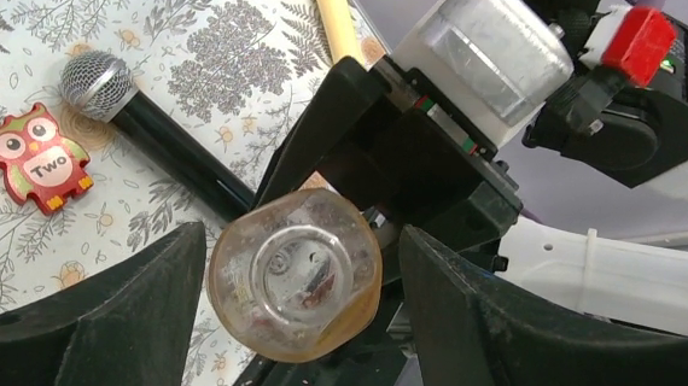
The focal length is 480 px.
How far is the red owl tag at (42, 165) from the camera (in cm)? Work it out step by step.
Real size ≈ 6.9 cm
Edges: (8, 115), (67, 201)
Apparent size = √((67 - 8)² + (201 - 115)²) = 104 px
Distance from the camera = focal length × real size / apparent size = 480 × 6.9 / 104 = 31.8 cm
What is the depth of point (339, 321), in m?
0.157
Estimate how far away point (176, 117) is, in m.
0.415
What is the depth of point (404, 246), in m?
0.144
